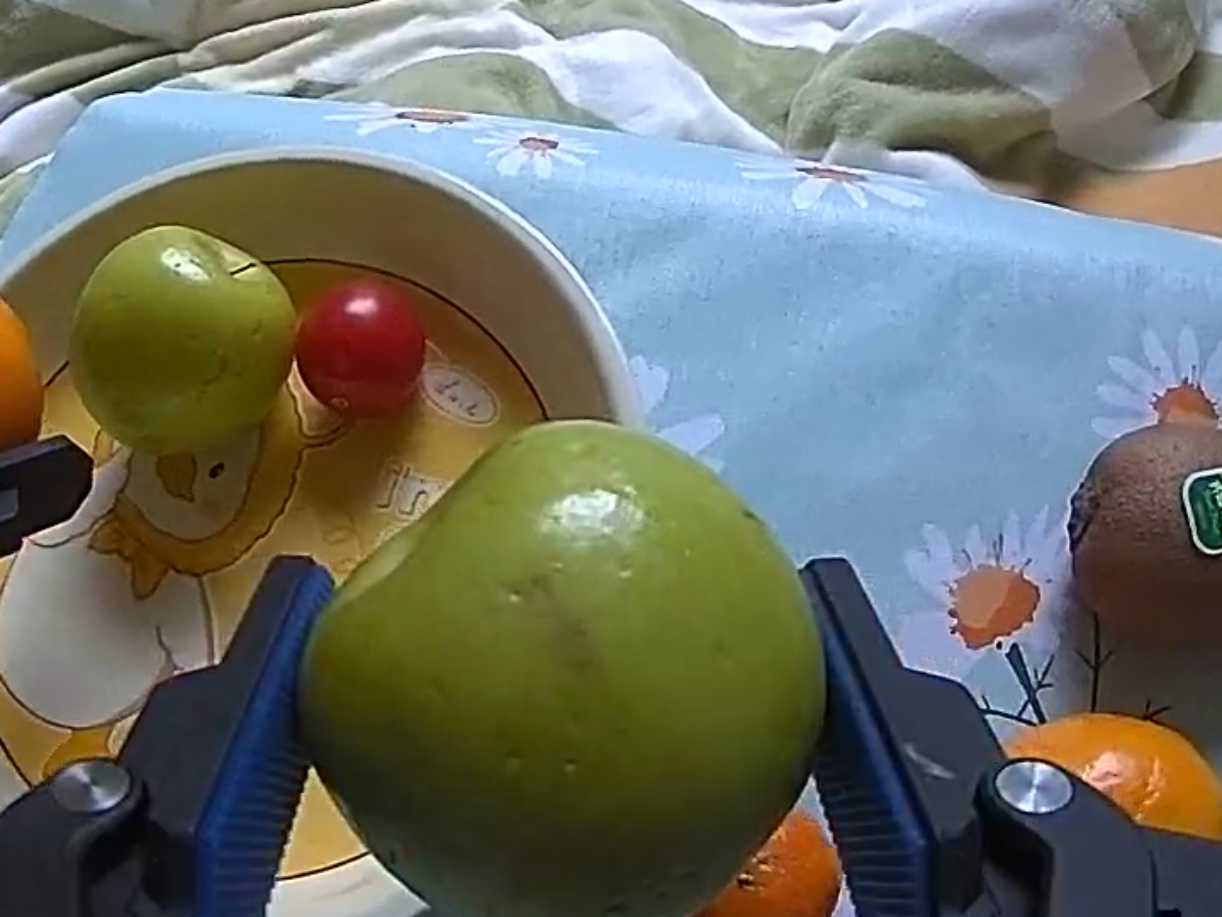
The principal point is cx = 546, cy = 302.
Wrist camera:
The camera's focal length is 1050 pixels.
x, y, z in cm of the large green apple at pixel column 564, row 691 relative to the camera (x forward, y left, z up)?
[8.1, -0.1, -3.0]
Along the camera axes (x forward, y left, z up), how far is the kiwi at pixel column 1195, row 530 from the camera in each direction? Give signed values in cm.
[18.2, -13.2, -4.3]
